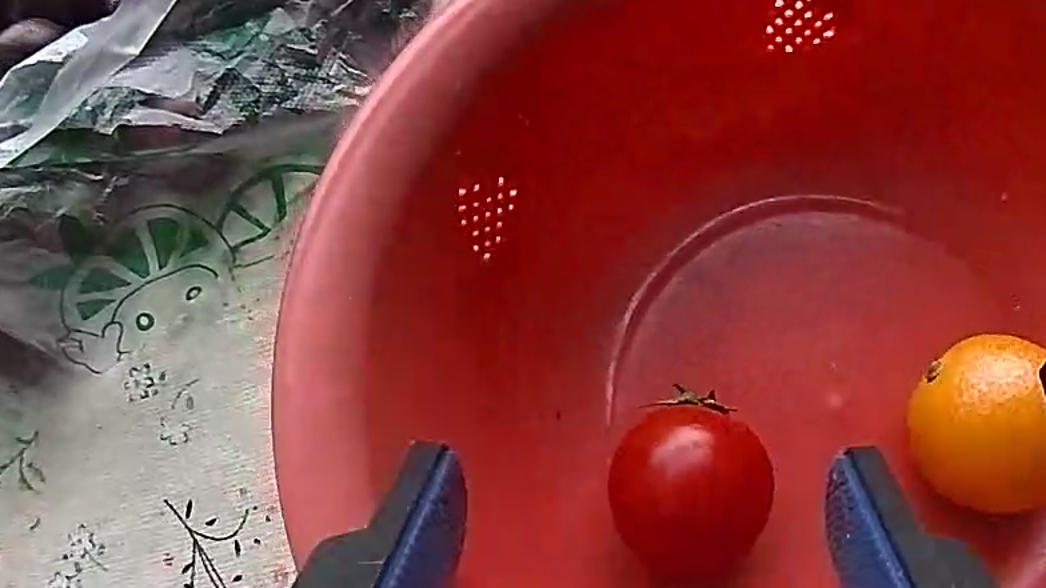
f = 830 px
Query: Along the viewing direction, how far away is the red colander, in centimetres? Use a full sentence.
Result: The depth of the red colander is 18.1 cm.
Query: Is the red tomato's width under 1.3 cm?
Result: No.
Query: What distance is the red tomato from the camera at, in centimetres? Use a full sentence.
Result: Along the camera's viewing axis, the red tomato is 13.8 cm out.
